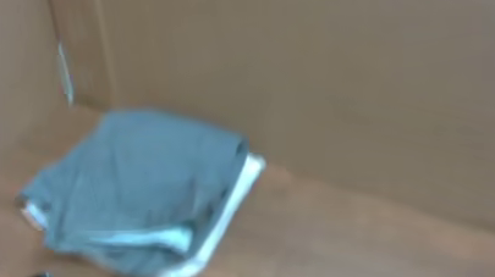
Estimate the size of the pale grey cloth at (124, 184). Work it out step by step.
Real size: about 26.6 cm
Opposite edges: (59, 161), (217, 217)
Size in the image = sqrt((217 - 59)^2 + (217 - 161)^2) = 168 px
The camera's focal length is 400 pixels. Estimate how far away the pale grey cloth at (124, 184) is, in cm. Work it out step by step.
Depth = focal length * real size / size in the image = 400 * 26.6 / 168 = 63.3 cm
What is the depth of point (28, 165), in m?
0.69
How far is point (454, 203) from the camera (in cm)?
72.1
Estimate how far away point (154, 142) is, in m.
0.63
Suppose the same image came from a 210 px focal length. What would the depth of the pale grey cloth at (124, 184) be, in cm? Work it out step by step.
Depth = focal length * real size / size in the image = 210 * 26.6 / 168 = 33.2 cm
